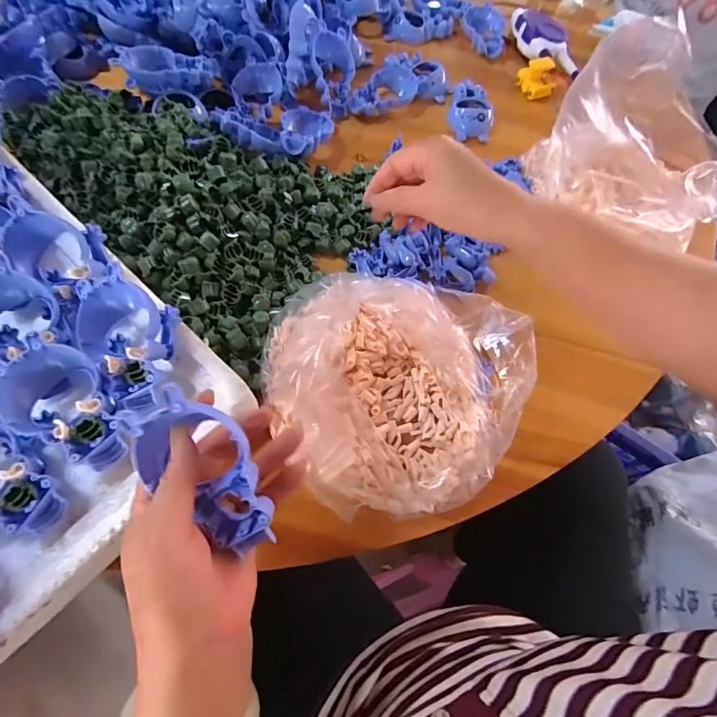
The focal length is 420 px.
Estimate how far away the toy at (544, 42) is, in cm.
58.0
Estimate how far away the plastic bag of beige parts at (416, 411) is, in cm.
33.8
